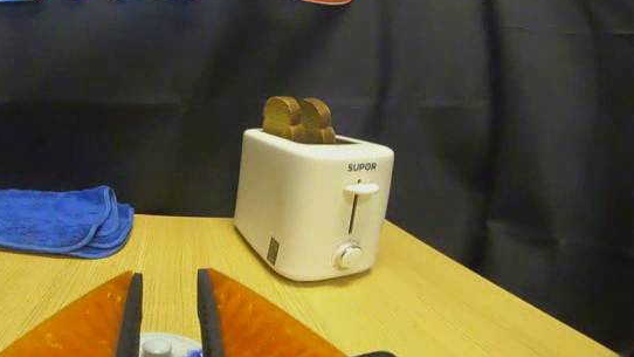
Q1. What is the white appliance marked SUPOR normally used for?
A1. It is used for browning slices of bread.

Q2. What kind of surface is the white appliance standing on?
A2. A light wooden tabletop

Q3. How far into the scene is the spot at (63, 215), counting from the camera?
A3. 38.9 centimeters

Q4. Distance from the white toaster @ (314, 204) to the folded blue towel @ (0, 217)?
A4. 37.5 centimeters

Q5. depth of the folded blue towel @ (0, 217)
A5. 33.6 centimeters

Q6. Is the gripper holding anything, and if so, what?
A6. Nothing that can be seen

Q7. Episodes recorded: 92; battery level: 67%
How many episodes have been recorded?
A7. 92 episodes

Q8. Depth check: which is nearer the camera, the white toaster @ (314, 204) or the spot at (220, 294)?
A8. the spot at (220, 294)

